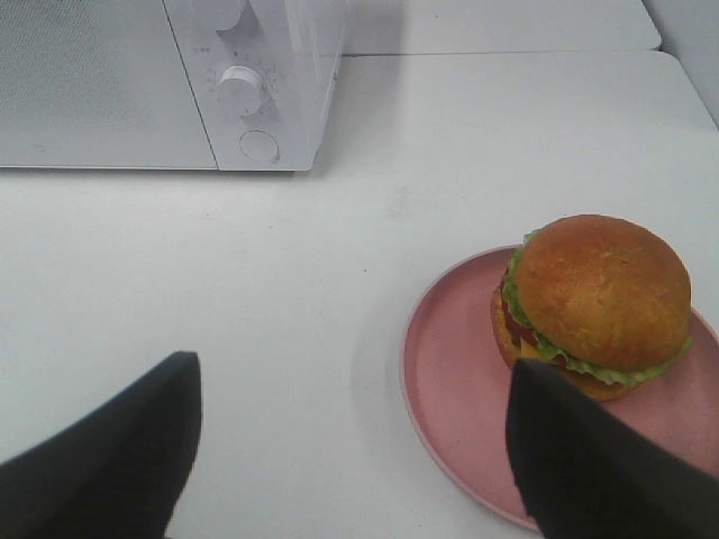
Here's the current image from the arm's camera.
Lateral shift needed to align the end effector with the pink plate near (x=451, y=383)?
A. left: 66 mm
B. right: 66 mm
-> B
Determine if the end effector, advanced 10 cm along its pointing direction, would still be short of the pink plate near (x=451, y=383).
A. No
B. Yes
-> B
